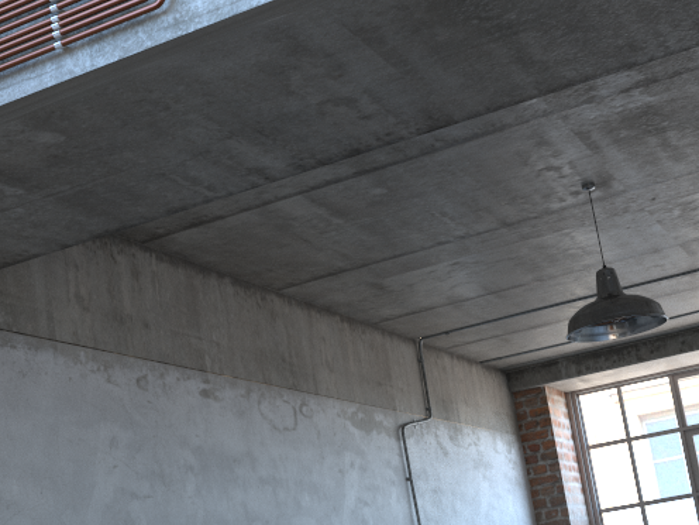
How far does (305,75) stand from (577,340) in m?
3.26

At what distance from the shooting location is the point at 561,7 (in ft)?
10.8

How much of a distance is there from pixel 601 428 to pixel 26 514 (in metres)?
7.76

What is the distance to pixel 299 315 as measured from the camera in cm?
758

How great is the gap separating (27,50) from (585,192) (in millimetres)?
3783

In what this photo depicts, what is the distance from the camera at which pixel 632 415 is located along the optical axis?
455 inches

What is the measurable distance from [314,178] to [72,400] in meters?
1.45

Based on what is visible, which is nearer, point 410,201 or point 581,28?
point 581,28

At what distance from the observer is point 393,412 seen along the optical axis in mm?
8565

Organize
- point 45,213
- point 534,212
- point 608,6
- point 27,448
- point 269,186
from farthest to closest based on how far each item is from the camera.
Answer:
1. point 534,212
2. point 269,186
3. point 27,448
4. point 45,213
5. point 608,6

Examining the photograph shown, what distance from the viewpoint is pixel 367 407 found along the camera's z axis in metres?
8.16

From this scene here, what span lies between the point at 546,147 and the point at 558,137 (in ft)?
0.36

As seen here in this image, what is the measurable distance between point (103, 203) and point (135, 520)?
1.88 m

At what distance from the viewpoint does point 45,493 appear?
4967 mm

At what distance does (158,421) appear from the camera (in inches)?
231

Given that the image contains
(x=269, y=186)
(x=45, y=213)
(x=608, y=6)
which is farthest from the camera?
(x=269, y=186)

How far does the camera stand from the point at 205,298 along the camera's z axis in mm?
6570

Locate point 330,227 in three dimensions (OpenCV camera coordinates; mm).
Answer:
(-97, -172, 6372)

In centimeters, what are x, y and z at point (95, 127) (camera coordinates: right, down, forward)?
(-72, -38, 356)

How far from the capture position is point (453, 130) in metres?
5.34

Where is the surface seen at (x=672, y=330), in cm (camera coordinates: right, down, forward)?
(274, 58, 1061)

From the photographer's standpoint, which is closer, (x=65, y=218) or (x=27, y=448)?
(x=65, y=218)

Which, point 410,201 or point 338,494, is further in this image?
point 338,494
